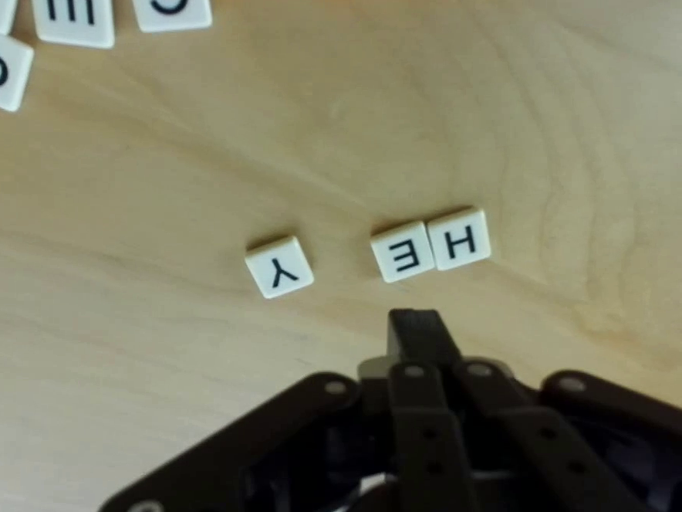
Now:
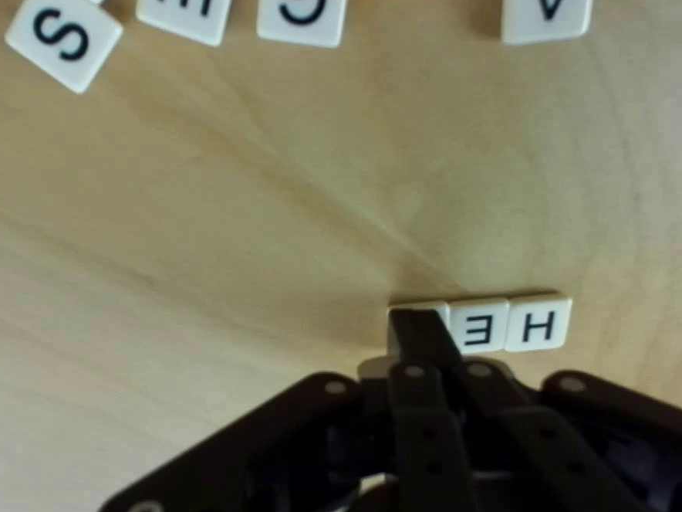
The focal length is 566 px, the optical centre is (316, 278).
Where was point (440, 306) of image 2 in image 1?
[375, 238]
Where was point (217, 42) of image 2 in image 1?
[110, 44]
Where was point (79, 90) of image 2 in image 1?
[13, 109]
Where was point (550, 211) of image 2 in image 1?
[452, 132]
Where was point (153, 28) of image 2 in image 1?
[55, 45]
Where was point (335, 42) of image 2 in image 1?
[208, 21]
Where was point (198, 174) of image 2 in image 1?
[130, 160]
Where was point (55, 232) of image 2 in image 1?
[29, 232]
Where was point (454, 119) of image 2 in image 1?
[336, 66]
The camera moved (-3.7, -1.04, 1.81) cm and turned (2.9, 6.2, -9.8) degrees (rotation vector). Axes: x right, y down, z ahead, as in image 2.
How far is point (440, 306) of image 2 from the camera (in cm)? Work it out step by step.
Match in image 1: (375, 238)
Lens distortion: small
Without the rotation = (375, 238) rotated by (-2.9, -6.2, 9.8) degrees = (317, 272)
Disparity in x = 317 − 440 = -123 px
Pixels from centre = 317 − 316 = 1 px
Depth = (focal length × move right − pixels from centre × move ahead) / disparity = (566 × (-3.7) − 1 × 1.81) / (-123) = (-2094.2 − 1.81) / (-123) = -2096.01 / (-123) = 17.0 cm
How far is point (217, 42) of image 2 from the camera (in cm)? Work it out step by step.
Match in image 1: (110, 44)
Lens distortion: small
Without the rotation = (110, 44) rotated by (-2.9, -6.2, 9.8) degrees = (85, 30)
Disparity in x = 85 − 217 = -132 px
Pixels from centre = 85 − 316 = -231 px
Depth = (focal length × move right − pixels from centre × move ahead) / disparity = (566 × (-3.7) − (-231) × 1.81) / (-132) = (-2094.2 − (-418.11)) / (-132) = -1676.09 / (-132) = 12.7 cm
